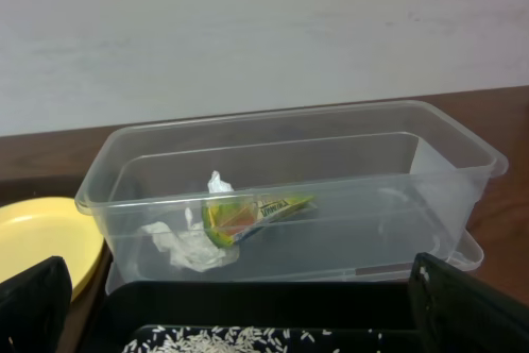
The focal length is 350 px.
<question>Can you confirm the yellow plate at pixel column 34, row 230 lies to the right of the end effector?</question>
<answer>No.</answer>
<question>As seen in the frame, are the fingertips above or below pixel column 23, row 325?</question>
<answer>Above.</answer>
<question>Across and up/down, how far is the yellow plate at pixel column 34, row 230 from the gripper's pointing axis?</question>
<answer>Left: 223 mm, down: 158 mm.</answer>
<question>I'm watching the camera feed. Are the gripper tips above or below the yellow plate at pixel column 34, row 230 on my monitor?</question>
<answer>Below.</answer>
